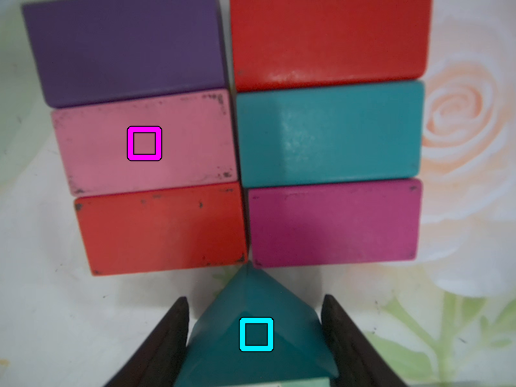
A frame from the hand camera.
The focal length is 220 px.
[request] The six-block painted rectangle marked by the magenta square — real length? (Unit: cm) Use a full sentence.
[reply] The longest side of the six-block painted rectangle marked by the magenta square is approximately 6.2 cm.
